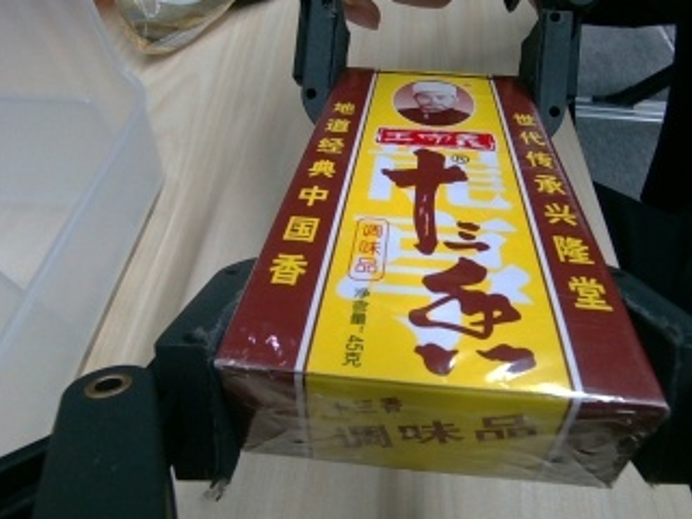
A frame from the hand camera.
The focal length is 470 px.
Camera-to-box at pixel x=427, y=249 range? 8.2 cm
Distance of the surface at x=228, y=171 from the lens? 25.2 cm
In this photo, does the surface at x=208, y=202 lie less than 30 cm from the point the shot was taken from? yes
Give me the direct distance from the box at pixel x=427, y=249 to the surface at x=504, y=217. 1.8 cm
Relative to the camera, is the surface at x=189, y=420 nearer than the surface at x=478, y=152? yes
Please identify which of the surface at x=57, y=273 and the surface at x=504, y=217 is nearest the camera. the surface at x=504, y=217
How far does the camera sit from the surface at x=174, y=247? 22.2 cm
